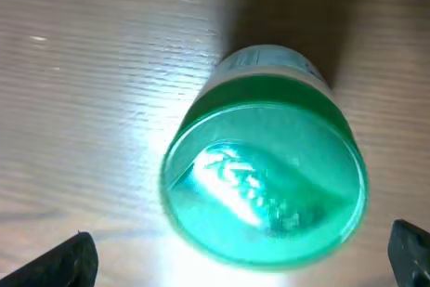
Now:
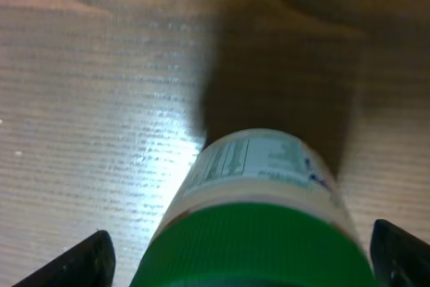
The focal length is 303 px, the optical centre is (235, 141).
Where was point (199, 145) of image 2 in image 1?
[215, 61]
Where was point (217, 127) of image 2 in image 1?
[232, 45]
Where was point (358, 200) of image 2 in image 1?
[349, 111]
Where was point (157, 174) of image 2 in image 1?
[178, 87]
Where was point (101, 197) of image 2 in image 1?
[128, 108]
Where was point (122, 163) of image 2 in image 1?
[146, 78]
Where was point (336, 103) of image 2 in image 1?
[334, 23]
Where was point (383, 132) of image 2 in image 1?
[372, 50]
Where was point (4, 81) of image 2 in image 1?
[46, 1]
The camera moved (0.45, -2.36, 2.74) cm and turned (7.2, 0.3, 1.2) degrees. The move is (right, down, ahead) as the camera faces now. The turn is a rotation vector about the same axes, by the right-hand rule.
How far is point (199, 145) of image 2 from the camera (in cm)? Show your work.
In image 1: (215, 61)
Lens distortion: small
With the camera's turn undone = (215, 61) rotated by (-7.2, -0.3, -1.2) degrees = (213, 101)
Shift in y = 101 - 145 = -44 px
Pixels from centre = 101 - 141 = -40 px
Depth = (focal length * move down - pixels from centre * move ahead) / shift = (303 * (-2.36) - (-40) * 2.74) / (-44) = (-715.08 - (-109.6)) / (-44) = -605.48 / (-44) = 13.8 cm
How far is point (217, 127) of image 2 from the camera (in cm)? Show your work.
In image 1: (232, 45)
Lens distortion: small
With the camera's turn undone = (232, 45) rotated by (-7.2, -0.3, -1.2) degrees = (229, 86)
Shift in y = 86 - 127 = -41 px
Pixels from centre = 86 - 141 = -55 px
Depth = (focal length * move down - pixels from centre * move ahead) / shift = (303 * (-2.36) - (-55) * 2.74) / (-41) = (-715.08 - (-150.7)) / (-41) = -564.38 / (-41) = 13.8 cm
